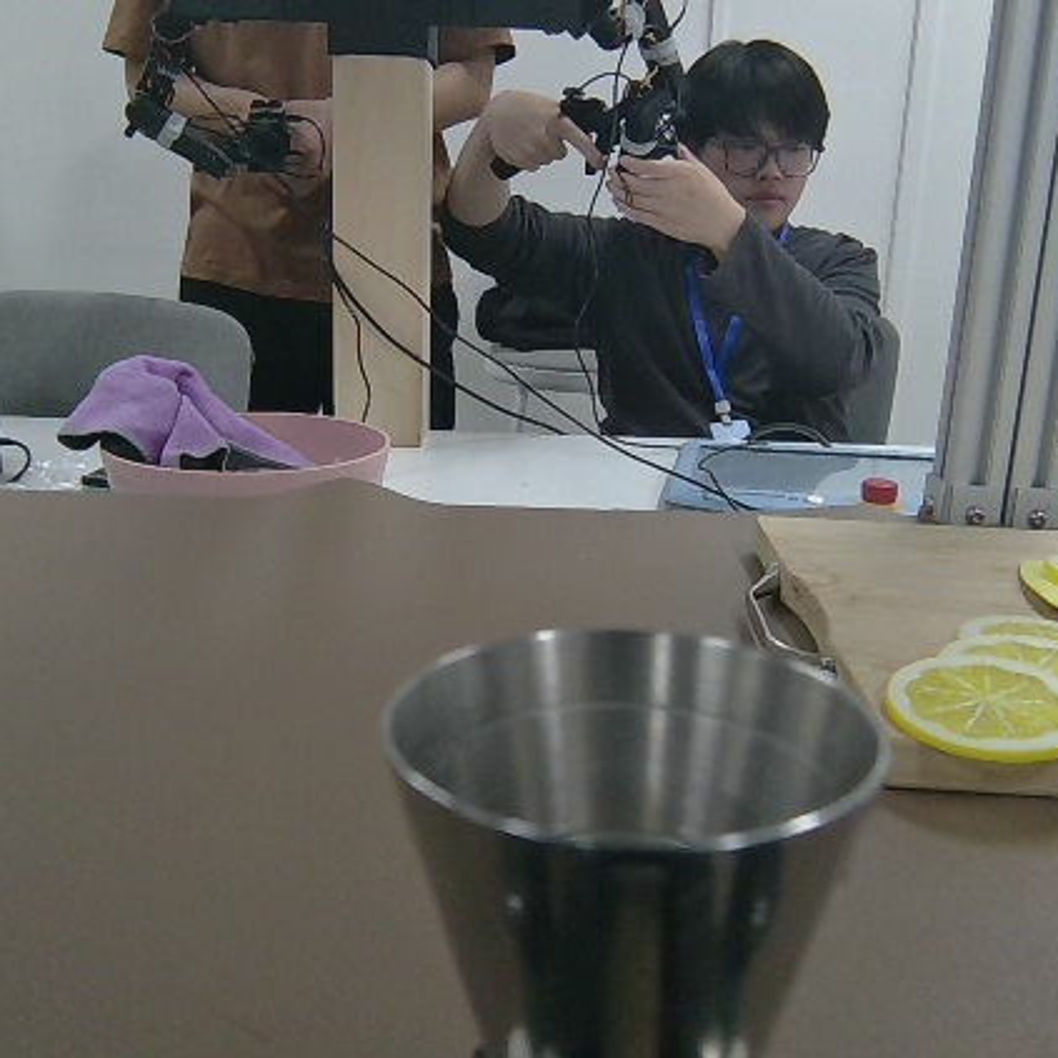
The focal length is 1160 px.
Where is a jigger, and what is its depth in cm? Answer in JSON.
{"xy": [634, 804], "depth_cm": 14.7}
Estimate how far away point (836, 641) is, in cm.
41.9
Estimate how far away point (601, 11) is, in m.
1.150
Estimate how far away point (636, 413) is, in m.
1.608
